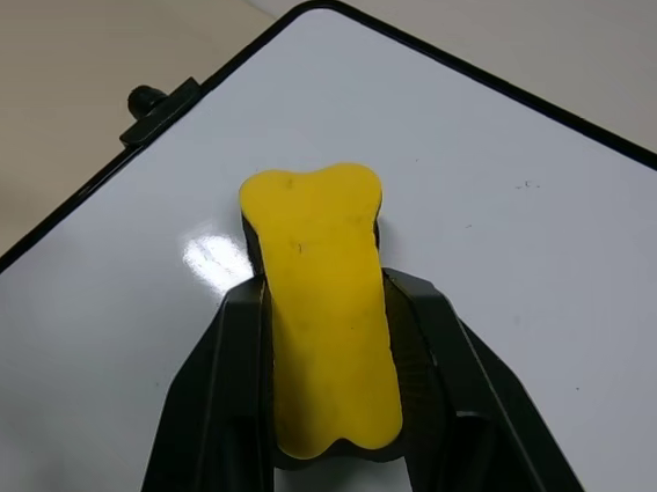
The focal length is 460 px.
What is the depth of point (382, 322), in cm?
9.5
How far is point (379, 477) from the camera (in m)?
0.099
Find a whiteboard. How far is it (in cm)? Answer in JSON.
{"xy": [526, 220], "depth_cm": 11.7}
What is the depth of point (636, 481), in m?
0.092
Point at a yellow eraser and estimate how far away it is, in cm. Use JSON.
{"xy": [336, 390], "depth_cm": 8.9}
